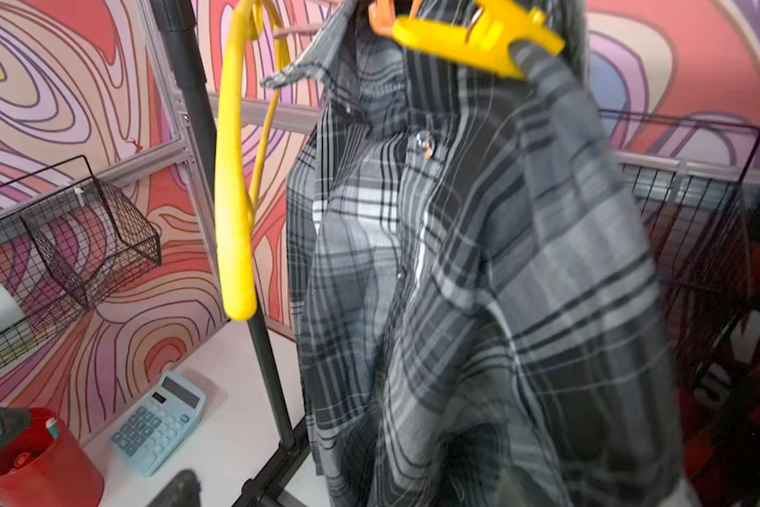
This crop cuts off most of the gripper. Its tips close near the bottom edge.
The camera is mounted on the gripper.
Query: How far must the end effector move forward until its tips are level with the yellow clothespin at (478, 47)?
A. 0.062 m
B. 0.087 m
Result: B
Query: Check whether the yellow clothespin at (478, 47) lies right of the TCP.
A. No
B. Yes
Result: B
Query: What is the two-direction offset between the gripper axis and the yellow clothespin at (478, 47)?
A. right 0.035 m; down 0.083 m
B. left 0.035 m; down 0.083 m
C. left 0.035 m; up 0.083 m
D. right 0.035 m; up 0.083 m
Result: D
